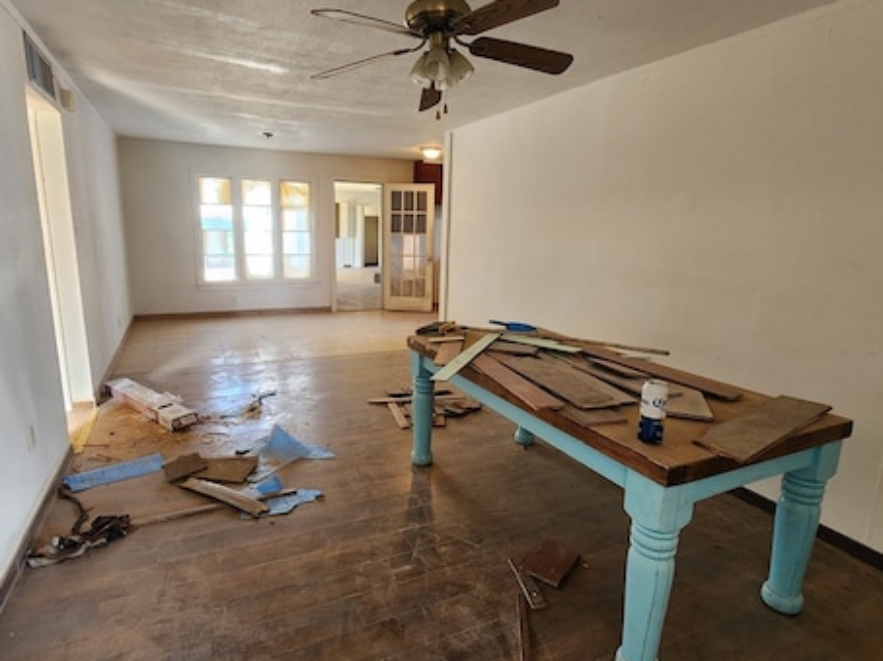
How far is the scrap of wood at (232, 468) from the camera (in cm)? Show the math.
Edges: (200, 472), (256, 469)
Real span: about 30.7 cm
Span in pixels = sqrt((256 - 200)^2 + (472 - 469)^2) = 56 px
Focal length: about 520 px
Depth = focal length * real span / span in pixels = 520 * 30.7 / 56 = 285.1 cm
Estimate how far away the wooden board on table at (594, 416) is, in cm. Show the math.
Edges: (562, 413), (625, 418)
Real span: about 20.2 cm
Span in pixels = sqrt((625 - 562)^2 + (418 - 413)^2) = 63 px
Depth = focal length * real span / span in pixels = 520 * 20.2 / 63 = 166.7 cm
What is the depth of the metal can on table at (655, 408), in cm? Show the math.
Edges: (656, 379), (648, 444)
Real span: about 19.0 cm
Span in pixels = sqrt((656 - 648)^2 + (444 - 379)^2) = 65 px
Depth = focal length * real span / span in pixels = 520 * 19.0 / 65 = 152.0 cm
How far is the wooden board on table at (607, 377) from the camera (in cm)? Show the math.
Edges: (565, 360), (640, 390)
Real span: about 32.3 cm
Span in pixels = sqrt((640 - 565)^2 + (390 - 360)^2) = 81 px
Depth = focal length * real span / span in pixels = 520 * 32.3 / 81 = 207.4 cm
